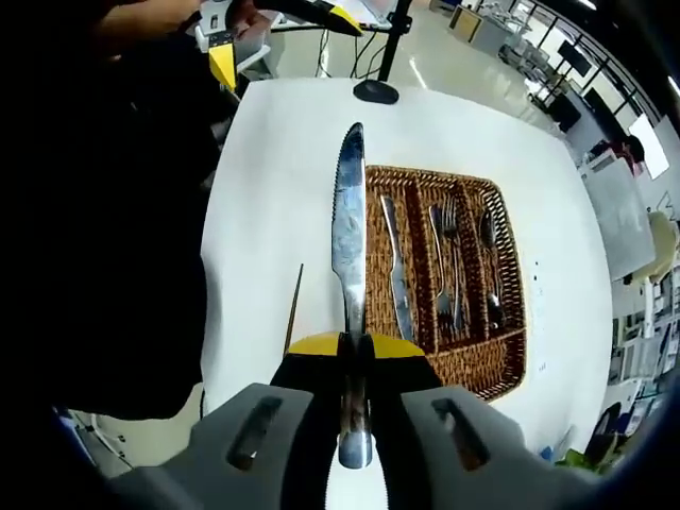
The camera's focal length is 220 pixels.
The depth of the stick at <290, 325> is 10.4 in.
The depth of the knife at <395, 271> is 11.7 in.
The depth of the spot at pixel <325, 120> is 15.3 in.
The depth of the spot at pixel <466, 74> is 85.8 in.
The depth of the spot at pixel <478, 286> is 10.9 in.
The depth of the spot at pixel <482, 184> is 13.1 in.
